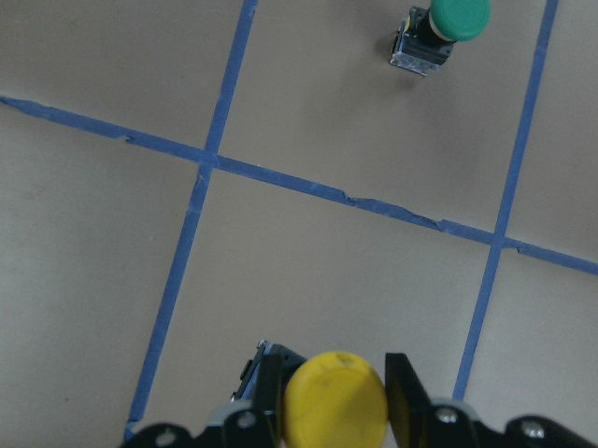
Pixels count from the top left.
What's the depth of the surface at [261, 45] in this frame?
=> 0.32 m
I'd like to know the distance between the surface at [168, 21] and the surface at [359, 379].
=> 0.28 m
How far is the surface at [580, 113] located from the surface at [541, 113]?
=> 0.04 m
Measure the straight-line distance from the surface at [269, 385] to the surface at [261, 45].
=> 0.26 m
